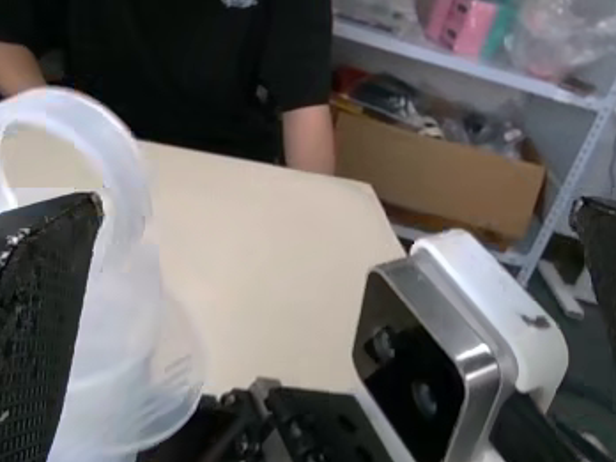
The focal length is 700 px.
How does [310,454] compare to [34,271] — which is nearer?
[34,271]

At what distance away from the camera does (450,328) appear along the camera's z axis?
16.8cm

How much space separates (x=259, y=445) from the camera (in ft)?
0.632

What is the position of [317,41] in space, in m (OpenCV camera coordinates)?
(0.014, -0.274, 0.990)

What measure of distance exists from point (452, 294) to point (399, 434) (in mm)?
40

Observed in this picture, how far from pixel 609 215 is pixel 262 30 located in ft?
3.138

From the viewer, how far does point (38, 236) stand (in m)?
0.079

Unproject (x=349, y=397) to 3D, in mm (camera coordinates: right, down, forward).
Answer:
(12, 49, 212)

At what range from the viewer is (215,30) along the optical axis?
3.184 ft

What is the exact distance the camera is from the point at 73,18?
0.943m

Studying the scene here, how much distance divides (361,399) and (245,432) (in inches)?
1.43

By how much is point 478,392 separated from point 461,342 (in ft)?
0.037

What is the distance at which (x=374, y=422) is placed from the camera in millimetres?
204

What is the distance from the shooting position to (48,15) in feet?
3.102

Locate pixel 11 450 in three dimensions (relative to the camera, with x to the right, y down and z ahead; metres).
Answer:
(-0.031, 0.023, 0.073)

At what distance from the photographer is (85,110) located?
0.133 meters

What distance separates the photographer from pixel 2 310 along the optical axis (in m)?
0.069

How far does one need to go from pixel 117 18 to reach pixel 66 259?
3.037 ft

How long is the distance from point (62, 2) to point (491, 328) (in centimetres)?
92.9
